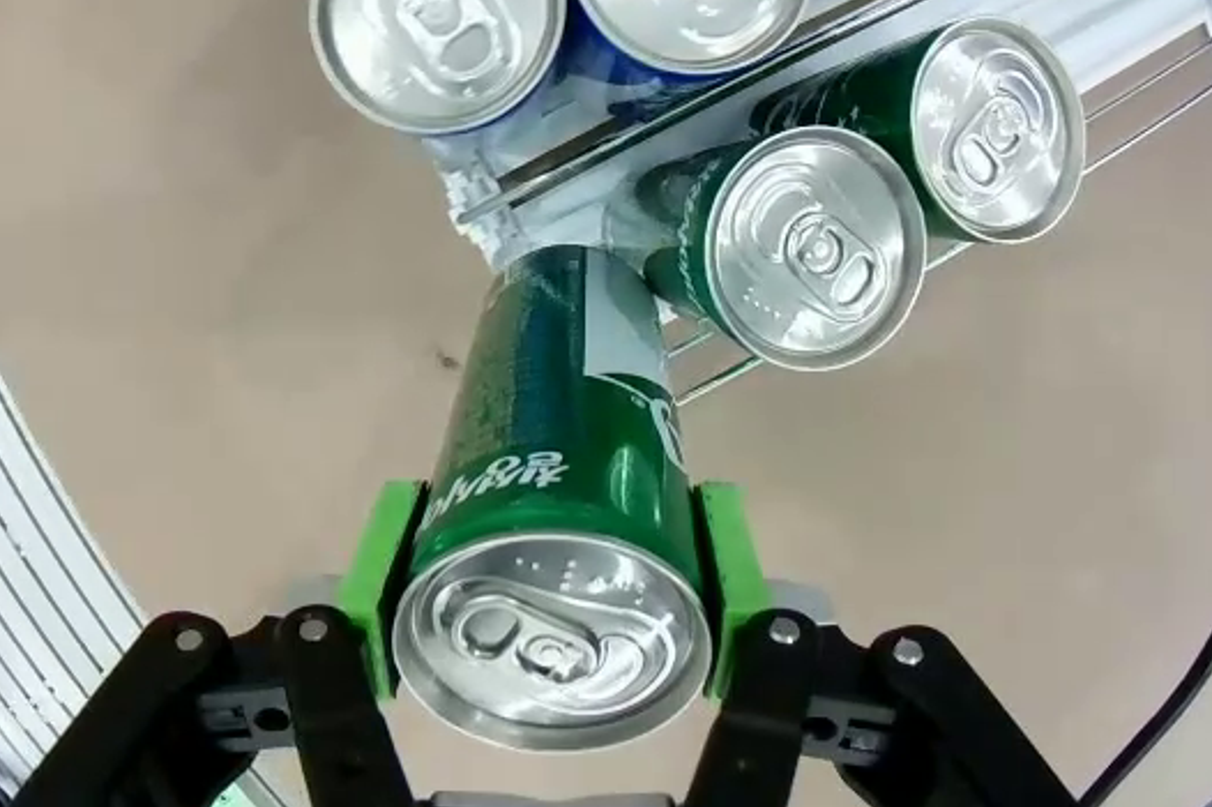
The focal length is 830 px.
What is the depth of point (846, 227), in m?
0.168
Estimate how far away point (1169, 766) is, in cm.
37.0
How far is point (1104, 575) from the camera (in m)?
0.341
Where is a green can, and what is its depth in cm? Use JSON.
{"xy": [549, 626], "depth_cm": 11.0}
